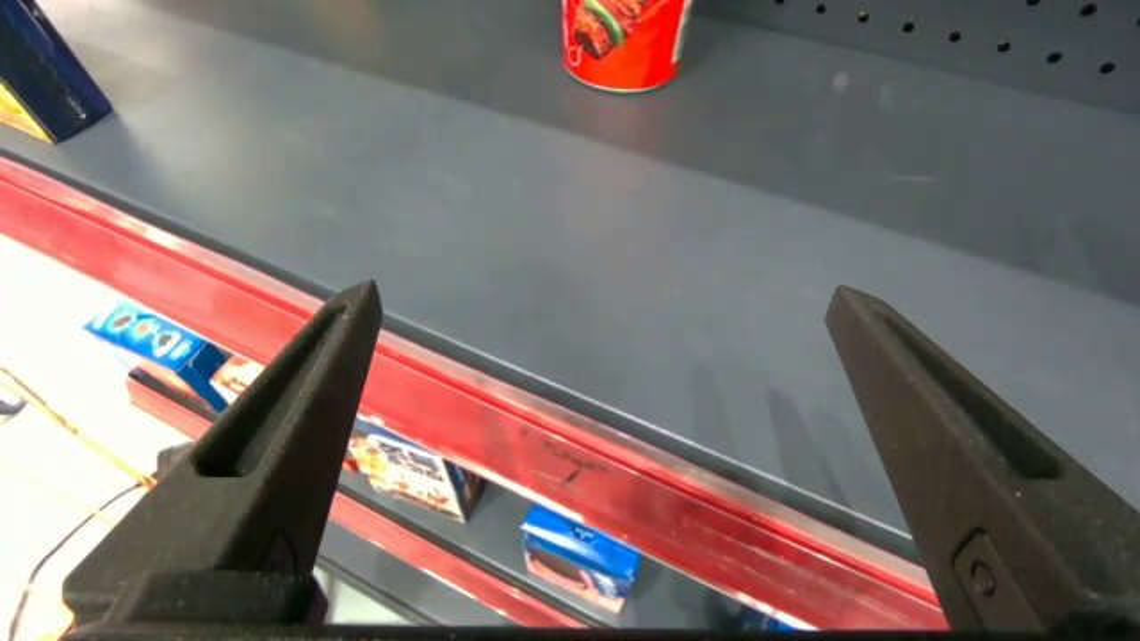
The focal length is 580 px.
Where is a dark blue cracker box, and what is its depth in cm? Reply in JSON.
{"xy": [576, 558], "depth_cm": 41.5}
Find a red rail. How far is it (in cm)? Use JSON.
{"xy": [781, 561], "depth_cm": 17.3}
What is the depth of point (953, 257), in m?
0.23
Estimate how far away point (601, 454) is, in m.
0.18
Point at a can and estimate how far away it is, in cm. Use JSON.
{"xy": [624, 34], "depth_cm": 27.0}
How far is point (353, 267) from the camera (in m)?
0.22
